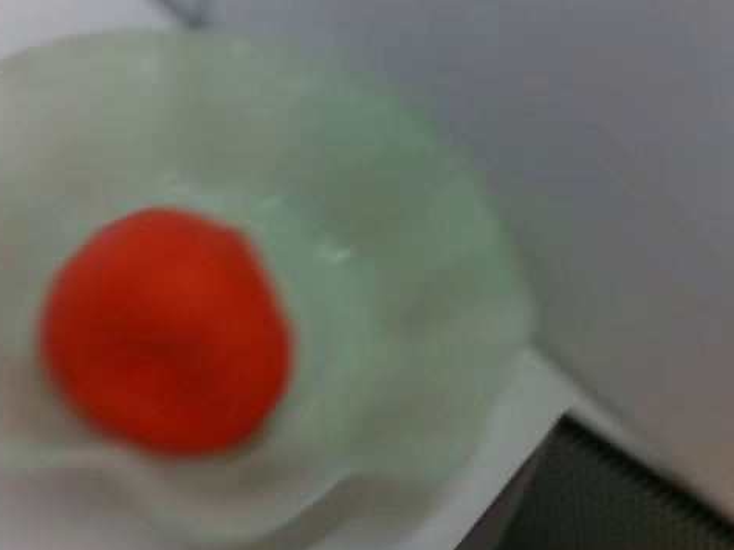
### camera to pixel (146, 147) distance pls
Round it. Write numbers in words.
thirty-eight centimetres

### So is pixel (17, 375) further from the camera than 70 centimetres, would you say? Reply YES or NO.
NO

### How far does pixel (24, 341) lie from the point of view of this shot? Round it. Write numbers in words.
thirty-four centimetres

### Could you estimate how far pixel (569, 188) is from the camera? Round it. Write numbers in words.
thirty-five centimetres

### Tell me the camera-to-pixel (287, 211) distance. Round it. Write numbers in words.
forty centimetres

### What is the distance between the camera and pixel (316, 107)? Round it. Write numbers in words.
thirty-eight centimetres

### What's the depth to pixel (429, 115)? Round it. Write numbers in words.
thirty-eight centimetres

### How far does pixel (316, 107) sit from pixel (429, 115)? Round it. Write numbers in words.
five centimetres

